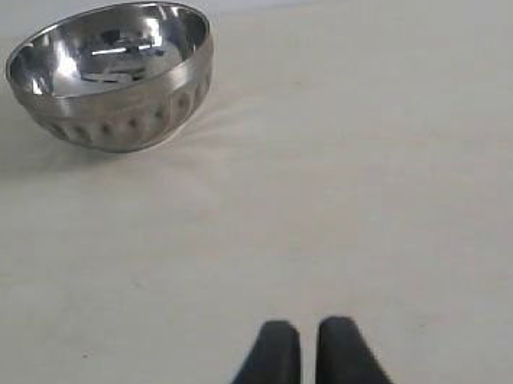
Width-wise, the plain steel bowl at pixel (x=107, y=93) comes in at 0.120 m.
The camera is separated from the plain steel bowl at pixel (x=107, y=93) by 0.422 m.
